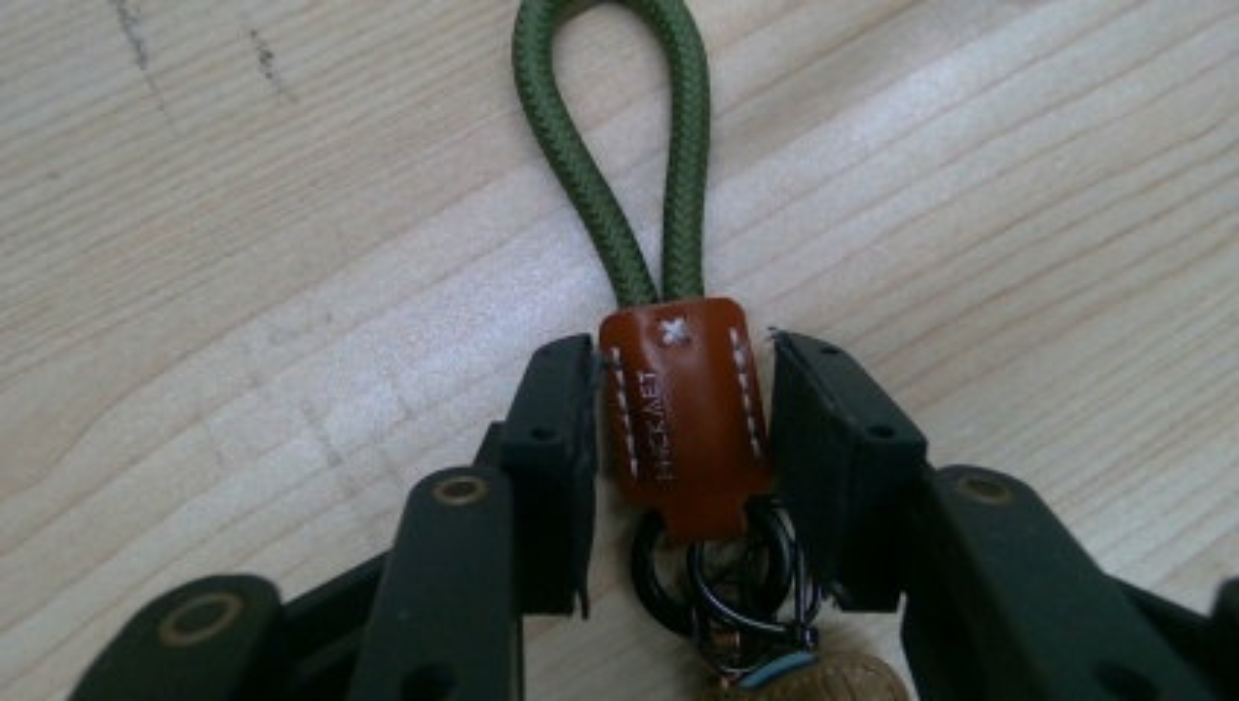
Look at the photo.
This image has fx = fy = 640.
### need width of the brown leather tag near column 682, row 398
Roughly is fine.
Maybe 2 centimeters.

### Depth estimate for the brown leather tag near column 682, row 398, please. Roughly is fine.
It's about 9 centimeters away.

### Whats the length of the brown leather tag near column 682, row 398
Roughly is fine.
Somewhere around 4 centimeters.

